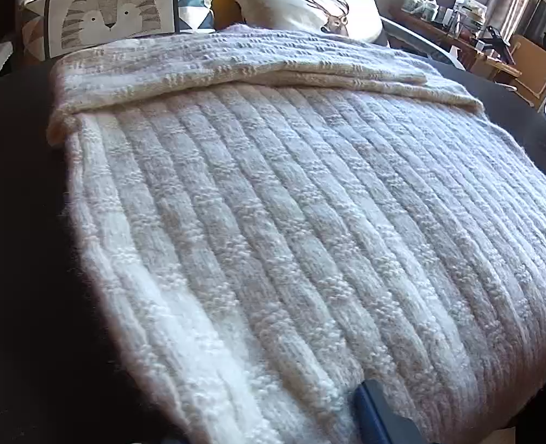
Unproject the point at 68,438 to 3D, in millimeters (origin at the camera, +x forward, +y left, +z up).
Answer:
(96, 85, -81)

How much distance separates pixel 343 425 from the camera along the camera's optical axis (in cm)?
10.6

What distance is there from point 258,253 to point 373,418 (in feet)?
0.29

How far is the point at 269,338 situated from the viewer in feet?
0.42

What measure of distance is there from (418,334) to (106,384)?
0.14 meters

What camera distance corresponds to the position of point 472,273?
6.60 inches

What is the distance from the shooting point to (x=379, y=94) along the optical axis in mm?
316

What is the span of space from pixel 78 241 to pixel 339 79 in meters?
0.26

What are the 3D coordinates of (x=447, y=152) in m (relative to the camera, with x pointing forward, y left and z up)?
(0.257, -0.146, 0.066)

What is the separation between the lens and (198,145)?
20.4cm

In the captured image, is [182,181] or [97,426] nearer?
[97,426]

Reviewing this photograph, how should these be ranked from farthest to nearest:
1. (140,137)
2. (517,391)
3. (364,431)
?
(140,137) > (517,391) > (364,431)

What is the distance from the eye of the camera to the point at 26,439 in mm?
89

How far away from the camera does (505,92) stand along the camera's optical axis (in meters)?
0.68

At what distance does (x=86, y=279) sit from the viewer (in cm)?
13.2

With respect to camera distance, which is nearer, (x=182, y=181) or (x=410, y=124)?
(x=182, y=181)

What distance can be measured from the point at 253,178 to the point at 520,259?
0.18 metres

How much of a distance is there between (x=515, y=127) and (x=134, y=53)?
0.58m

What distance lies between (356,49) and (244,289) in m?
0.35

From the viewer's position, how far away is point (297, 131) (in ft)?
0.76

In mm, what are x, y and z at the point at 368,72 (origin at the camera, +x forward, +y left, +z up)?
(313, -94, 158)

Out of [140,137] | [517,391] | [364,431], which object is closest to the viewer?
[364,431]

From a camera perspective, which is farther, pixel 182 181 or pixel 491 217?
pixel 491 217
